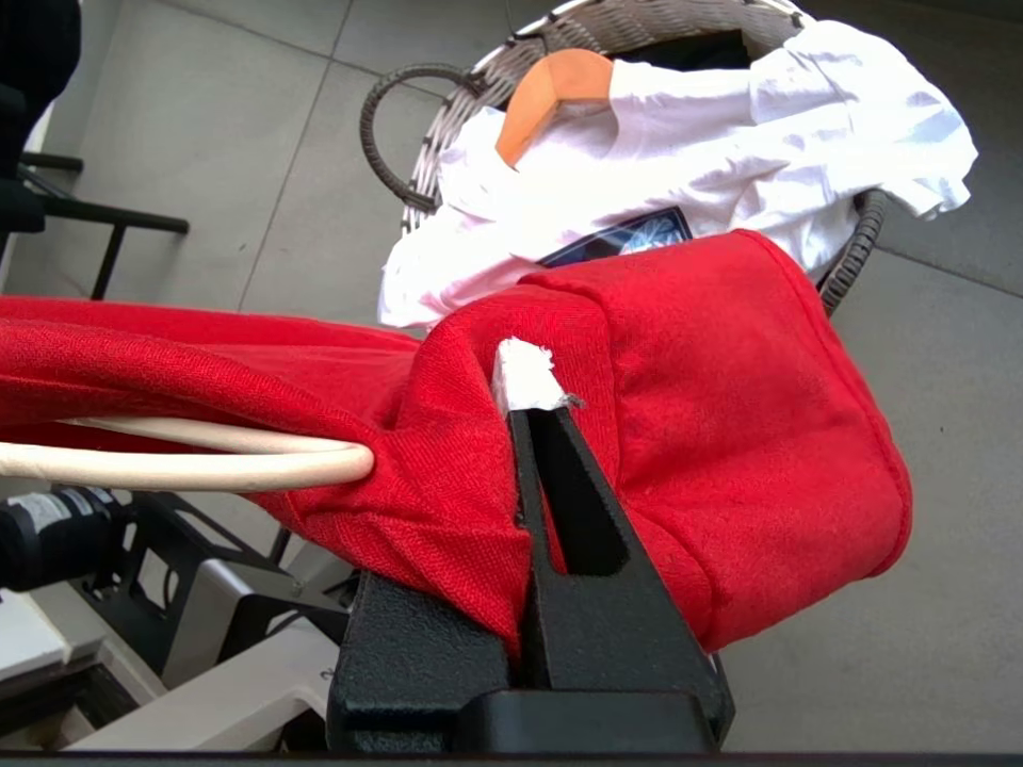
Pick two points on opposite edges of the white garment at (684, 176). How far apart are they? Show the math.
Physical size ≈ 41.9 cm
Endpoints: (417, 229), (962, 122)
Size in pixels = √((962 - 417)² + (229 - 122)²) = 555 px
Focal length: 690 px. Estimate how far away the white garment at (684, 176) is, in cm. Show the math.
Depth = focal length × physical size / size in pixels = 690 × 41.9 / 555 = 52.1 cm
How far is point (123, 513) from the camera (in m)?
0.665
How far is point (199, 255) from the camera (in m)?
1.325
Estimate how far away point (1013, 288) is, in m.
0.690
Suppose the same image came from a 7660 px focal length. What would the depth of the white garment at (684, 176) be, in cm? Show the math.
Depth = focal length × physical size / size in pixels = 7660 × 41.9 / 555 = 578.3 cm
